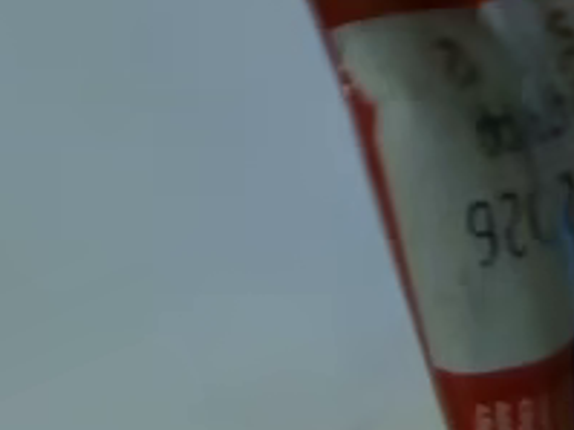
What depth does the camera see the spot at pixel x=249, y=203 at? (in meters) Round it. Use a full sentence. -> The range from the camera to the spot at pixel x=249, y=203 is 0.24 m.
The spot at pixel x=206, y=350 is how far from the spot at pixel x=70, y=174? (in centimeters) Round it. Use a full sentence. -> The spot at pixel x=70, y=174 and the spot at pixel x=206, y=350 sit about 6 cm from each other.
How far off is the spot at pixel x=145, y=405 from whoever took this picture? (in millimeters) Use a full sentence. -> From the viewpoint of this photo, the spot at pixel x=145, y=405 is 287 mm away.
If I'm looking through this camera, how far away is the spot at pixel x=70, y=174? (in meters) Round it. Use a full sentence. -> In camera coordinates, the spot at pixel x=70, y=174 has a depth of 0.24 m.
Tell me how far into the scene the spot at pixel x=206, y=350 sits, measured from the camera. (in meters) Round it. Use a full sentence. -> The spot at pixel x=206, y=350 appears at a camera distance of 0.27 m.
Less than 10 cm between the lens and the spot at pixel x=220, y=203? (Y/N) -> N
